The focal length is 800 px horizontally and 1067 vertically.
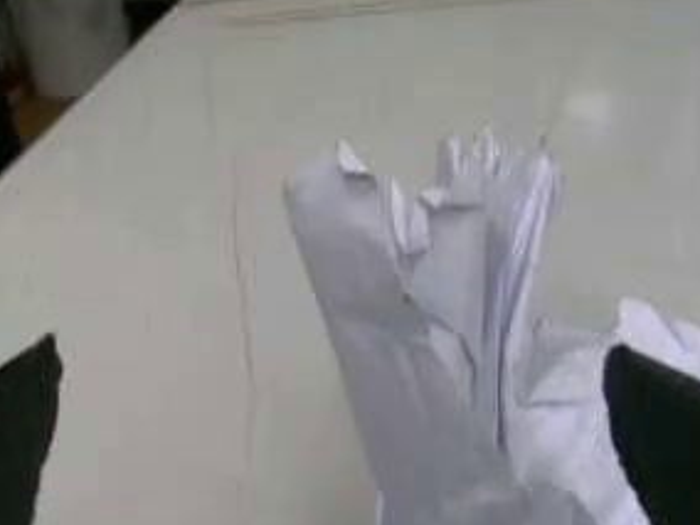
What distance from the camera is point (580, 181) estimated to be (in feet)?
0.915

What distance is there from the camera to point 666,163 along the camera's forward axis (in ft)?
0.912

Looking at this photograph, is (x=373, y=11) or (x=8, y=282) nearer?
(x=8, y=282)

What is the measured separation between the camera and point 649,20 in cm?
35.4

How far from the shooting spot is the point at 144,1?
279.5 centimetres

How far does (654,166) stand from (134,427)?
180mm

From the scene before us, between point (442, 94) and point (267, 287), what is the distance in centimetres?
11.3

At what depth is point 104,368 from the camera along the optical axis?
24.1 centimetres

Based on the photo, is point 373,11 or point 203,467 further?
point 373,11

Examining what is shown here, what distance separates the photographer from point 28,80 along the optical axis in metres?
2.544

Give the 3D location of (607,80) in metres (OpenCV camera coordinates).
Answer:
(0.096, -0.051, 0.323)

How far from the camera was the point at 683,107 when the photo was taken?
0.301 metres

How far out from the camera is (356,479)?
198mm

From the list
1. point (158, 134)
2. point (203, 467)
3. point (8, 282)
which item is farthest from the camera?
point (158, 134)

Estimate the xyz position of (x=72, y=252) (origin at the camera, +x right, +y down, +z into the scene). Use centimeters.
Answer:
(-10.4, -0.3, 29.0)

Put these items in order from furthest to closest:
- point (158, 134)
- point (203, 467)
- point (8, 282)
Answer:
point (158, 134), point (8, 282), point (203, 467)

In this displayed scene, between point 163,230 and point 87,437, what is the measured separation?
0.086 meters

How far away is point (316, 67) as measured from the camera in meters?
0.370

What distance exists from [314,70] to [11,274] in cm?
15.4

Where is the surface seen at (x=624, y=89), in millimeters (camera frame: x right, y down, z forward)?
(101, -47, 317)

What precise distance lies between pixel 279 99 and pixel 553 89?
112 millimetres

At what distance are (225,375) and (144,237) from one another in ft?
0.256
